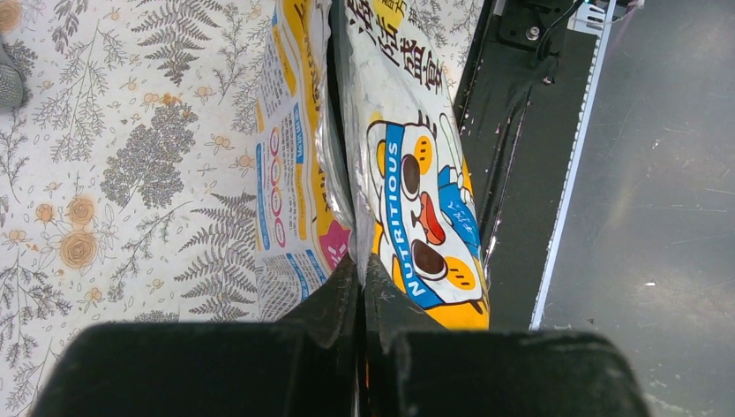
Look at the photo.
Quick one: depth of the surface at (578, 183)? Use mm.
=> approximately 398 millimeters
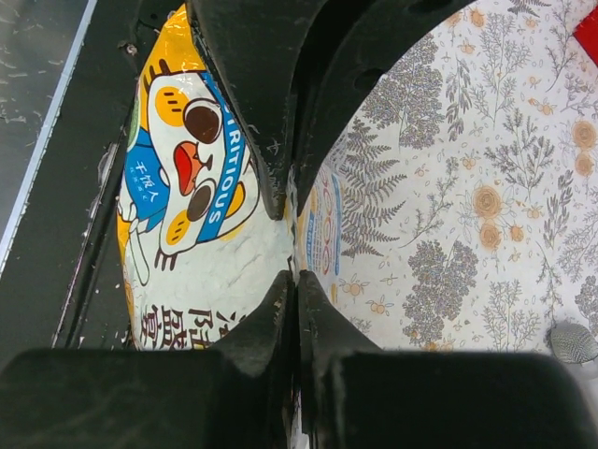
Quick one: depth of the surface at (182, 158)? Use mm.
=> approximately 222 millimeters
